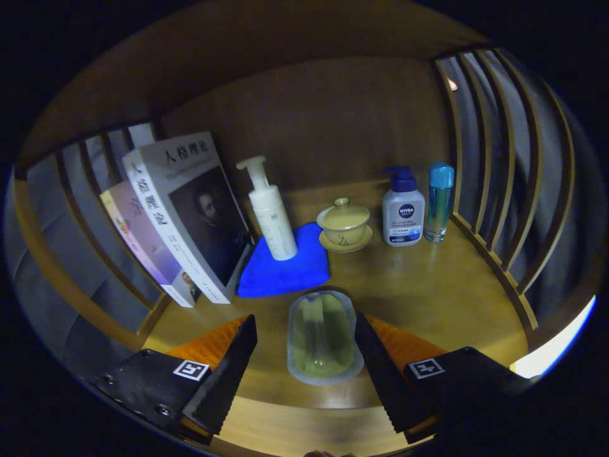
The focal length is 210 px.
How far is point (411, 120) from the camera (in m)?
0.261
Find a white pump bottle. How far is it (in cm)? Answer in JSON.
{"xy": [266, 197], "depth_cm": 27.7}
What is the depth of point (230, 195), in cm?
34.2
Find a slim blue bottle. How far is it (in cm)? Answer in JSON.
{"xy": [440, 172], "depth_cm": 22.7}
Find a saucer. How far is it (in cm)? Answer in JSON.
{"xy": [336, 248], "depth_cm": 32.6}
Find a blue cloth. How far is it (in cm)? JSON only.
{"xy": [271, 277], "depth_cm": 28.8}
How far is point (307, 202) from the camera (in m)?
0.385
